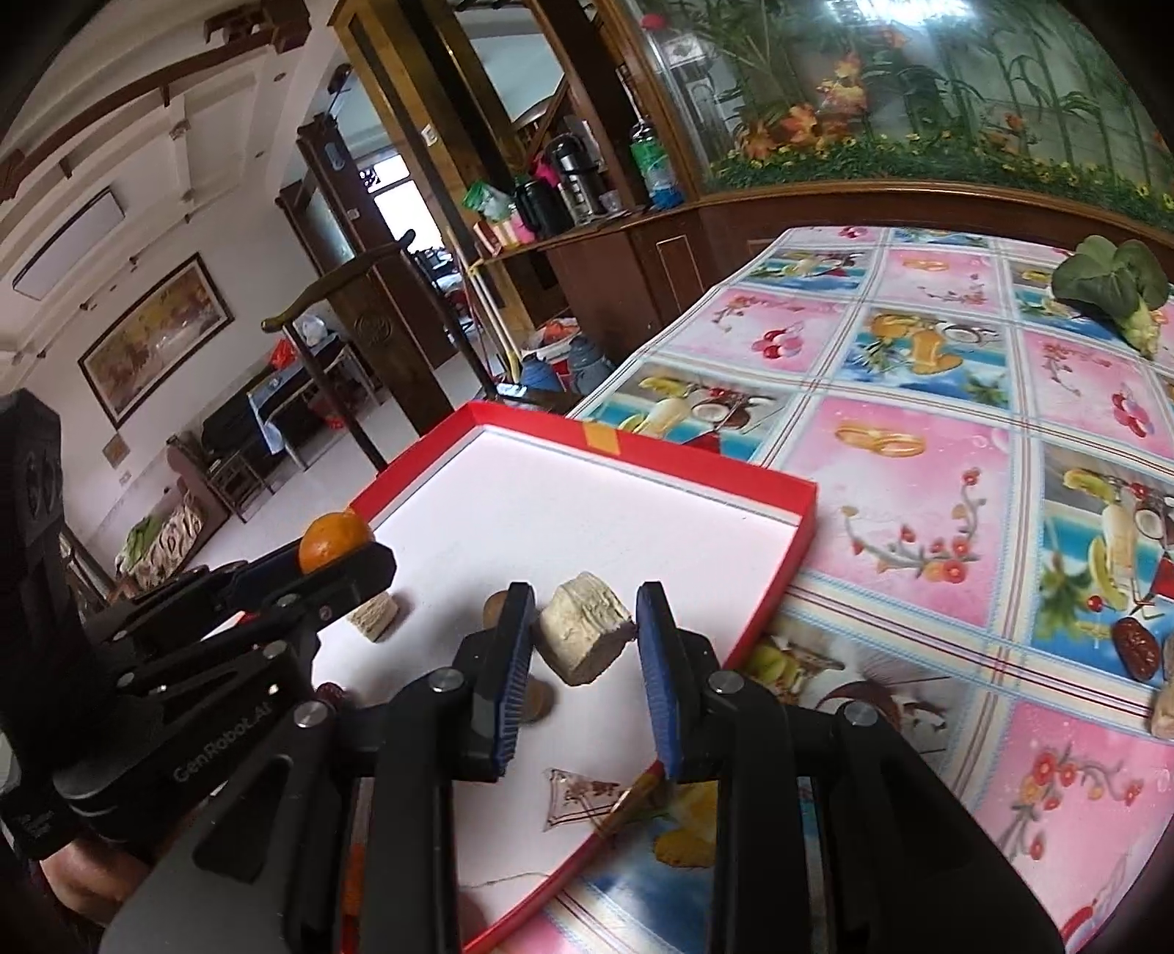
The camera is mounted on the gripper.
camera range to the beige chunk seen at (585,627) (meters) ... 0.11
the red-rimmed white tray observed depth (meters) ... 0.28
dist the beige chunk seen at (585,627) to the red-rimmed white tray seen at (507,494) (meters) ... 0.18
